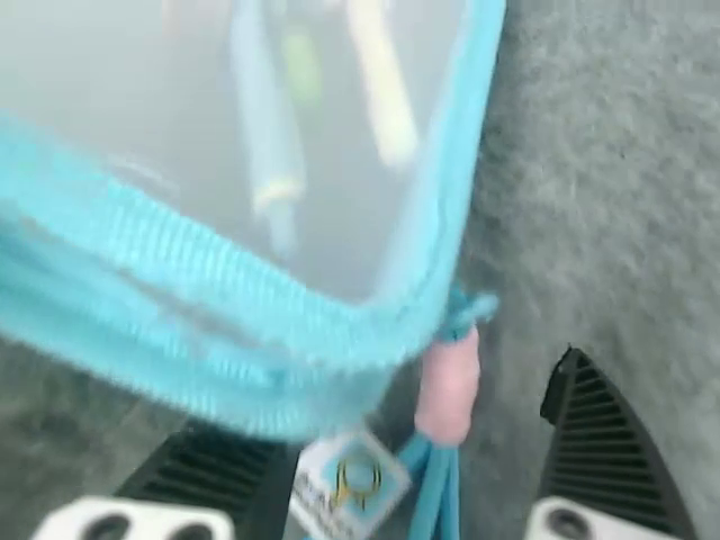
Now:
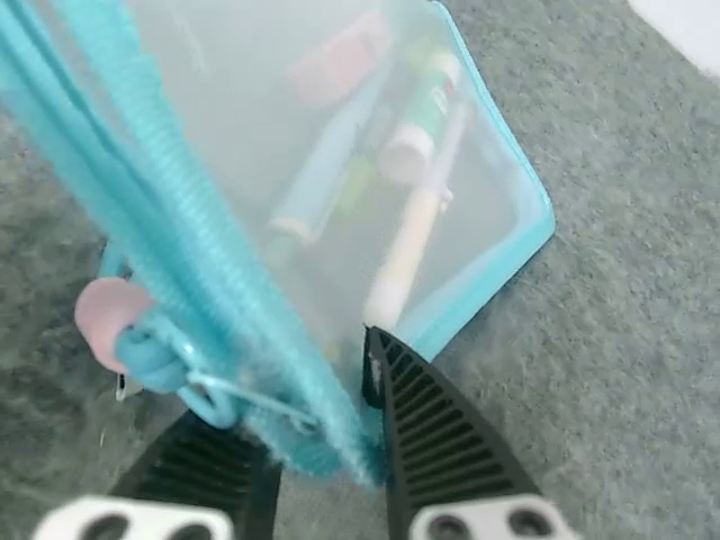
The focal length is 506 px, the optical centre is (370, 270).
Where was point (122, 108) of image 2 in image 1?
moved
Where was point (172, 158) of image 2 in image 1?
moved
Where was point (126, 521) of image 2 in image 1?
on the gripper
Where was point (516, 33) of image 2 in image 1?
out of view
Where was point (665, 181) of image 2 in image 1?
out of view
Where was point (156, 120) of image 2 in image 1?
moved
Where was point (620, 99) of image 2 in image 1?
out of view
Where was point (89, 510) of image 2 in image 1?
on the gripper
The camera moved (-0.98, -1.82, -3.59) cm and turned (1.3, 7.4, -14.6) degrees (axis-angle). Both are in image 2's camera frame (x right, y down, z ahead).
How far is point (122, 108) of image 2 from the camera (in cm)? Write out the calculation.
Same point in image 1: it moved, so can't triangulate
Depth by eye ~ 8.2 cm
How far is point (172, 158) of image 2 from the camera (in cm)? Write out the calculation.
Same point in image 1: it moved, so can't triangulate
Depth by eye ~ 8.6 cm
